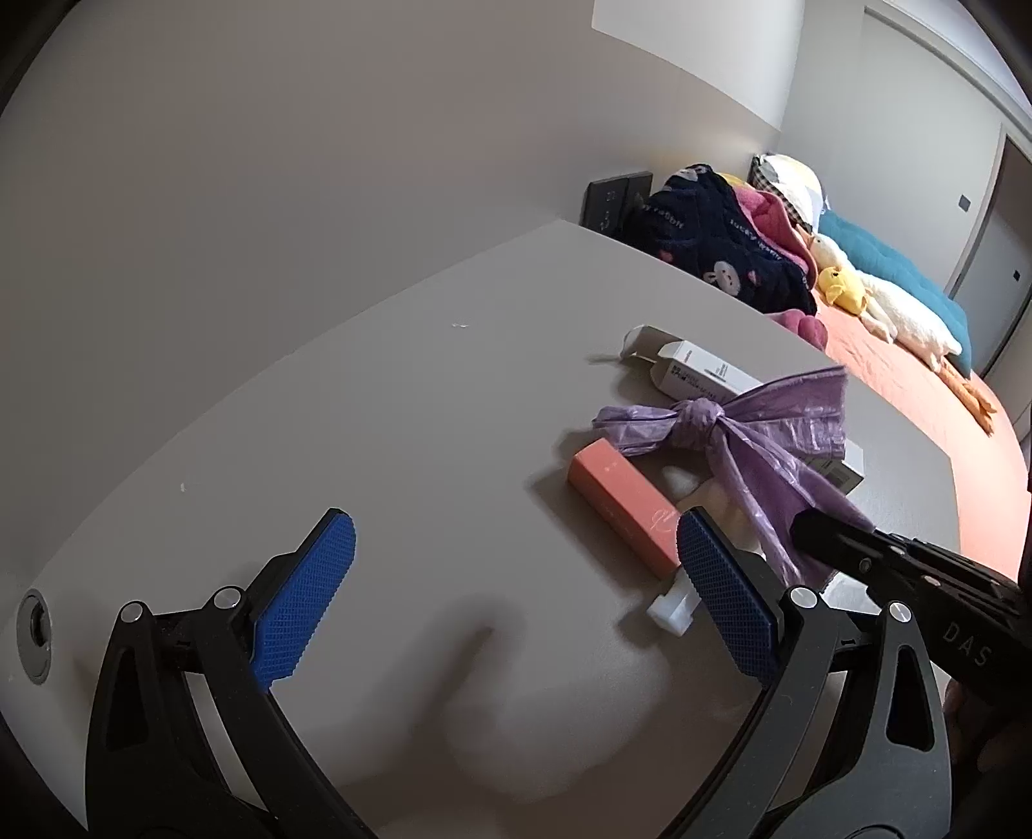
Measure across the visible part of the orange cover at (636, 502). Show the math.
True size ≈ 2.4 cm
Edges: (612, 525), (654, 486)
Size in the image = √((654 − 612)² + (525 − 486)²) = 57 px
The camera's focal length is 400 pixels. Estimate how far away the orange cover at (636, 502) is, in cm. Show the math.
Depth = focal length × true size / size in the image = 400 × 2.4 / 57 = 16.8 cm
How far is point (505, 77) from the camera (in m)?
0.211
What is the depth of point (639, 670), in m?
0.125
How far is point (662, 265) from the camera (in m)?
0.338
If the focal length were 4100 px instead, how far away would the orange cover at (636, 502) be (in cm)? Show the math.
Depth = focal length × true size / size in the image = 4100 × 2.4 / 57 = 172.6 cm
